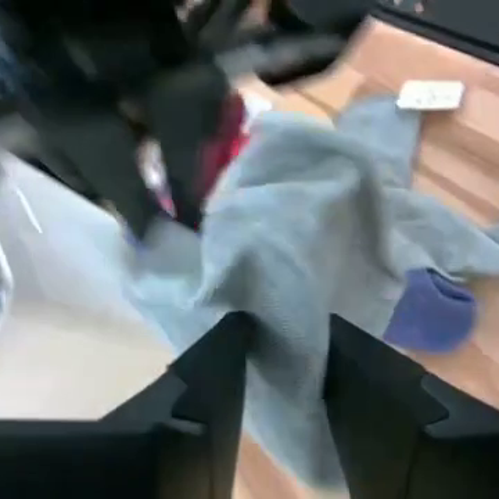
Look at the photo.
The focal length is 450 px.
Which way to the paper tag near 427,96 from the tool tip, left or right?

right

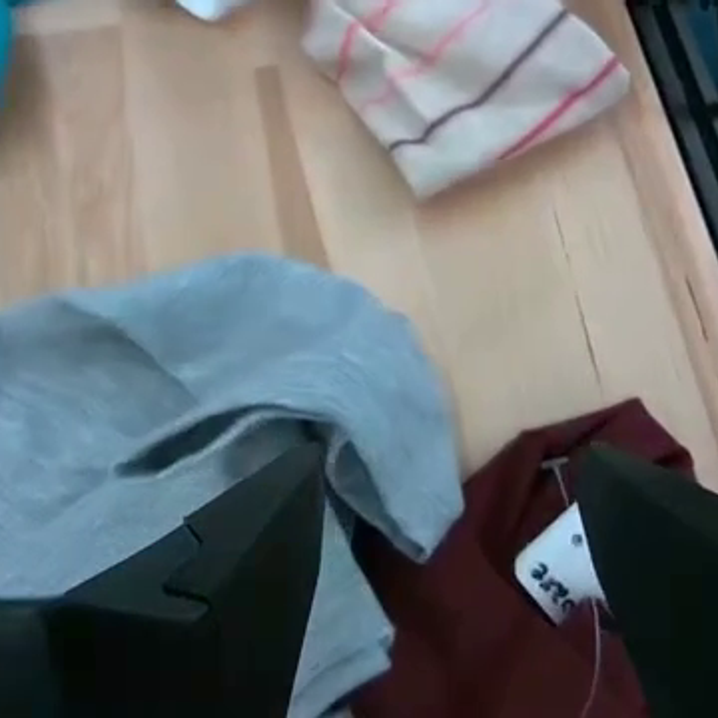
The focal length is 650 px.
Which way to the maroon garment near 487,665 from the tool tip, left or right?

right

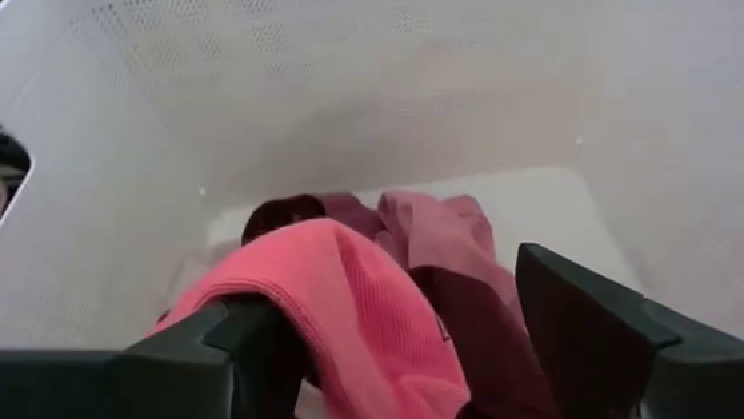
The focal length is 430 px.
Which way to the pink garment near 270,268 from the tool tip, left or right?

left

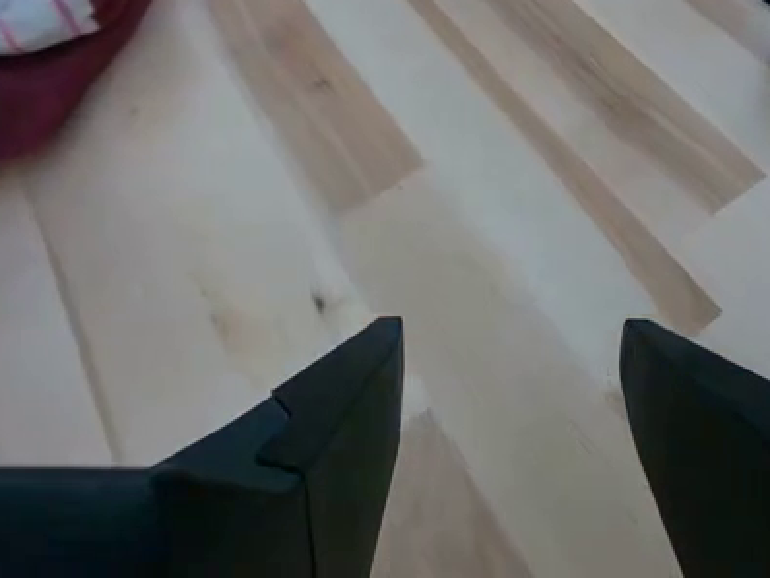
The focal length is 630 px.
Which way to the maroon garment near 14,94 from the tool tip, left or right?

left

